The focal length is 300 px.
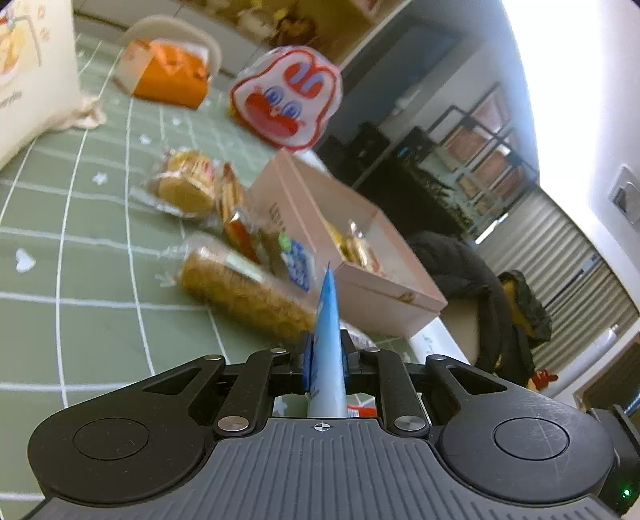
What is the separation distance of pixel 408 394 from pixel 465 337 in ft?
2.455

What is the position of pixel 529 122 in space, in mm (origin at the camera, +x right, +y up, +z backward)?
(2367, 1602, -2492)

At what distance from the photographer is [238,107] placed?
20.52 inches

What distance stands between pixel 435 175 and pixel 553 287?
2835 mm

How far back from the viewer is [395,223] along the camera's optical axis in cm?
227.0

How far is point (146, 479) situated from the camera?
0.037 meters

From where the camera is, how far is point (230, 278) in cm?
19.0

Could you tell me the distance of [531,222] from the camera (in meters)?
3.598

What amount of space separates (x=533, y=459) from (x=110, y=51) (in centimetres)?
68.3

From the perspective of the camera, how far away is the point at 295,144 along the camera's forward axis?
1.921 ft

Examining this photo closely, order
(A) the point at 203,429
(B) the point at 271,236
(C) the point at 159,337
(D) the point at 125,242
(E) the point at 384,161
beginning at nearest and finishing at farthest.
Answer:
1. (A) the point at 203,429
2. (C) the point at 159,337
3. (D) the point at 125,242
4. (B) the point at 271,236
5. (E) the point at 384,161

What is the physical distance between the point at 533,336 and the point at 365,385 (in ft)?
8.343

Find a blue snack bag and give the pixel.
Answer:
(327, 340)

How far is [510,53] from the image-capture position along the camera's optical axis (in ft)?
5.726

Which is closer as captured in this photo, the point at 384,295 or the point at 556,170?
the point at 384,295

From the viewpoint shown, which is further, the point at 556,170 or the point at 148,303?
the point at 556,170

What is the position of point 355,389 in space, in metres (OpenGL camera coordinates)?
(0.013, -0.045, -0.101)

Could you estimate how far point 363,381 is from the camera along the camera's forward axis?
0.324 ft
